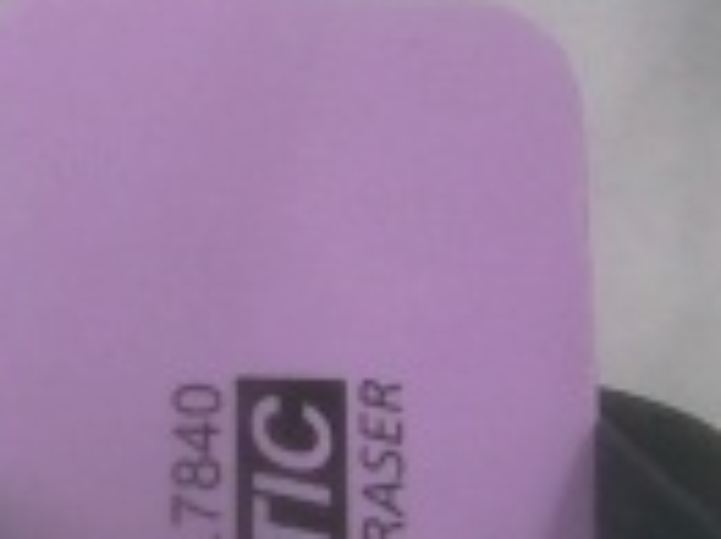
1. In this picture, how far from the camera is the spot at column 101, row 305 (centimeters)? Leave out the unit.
7.9
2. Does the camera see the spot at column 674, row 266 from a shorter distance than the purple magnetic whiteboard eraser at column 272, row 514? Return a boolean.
false
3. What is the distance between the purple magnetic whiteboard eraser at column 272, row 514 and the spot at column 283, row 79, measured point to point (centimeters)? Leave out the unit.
3.1
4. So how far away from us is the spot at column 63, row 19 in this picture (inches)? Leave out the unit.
3.3
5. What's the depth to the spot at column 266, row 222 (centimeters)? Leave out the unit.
8.4
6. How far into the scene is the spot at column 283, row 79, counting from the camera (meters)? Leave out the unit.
0.087
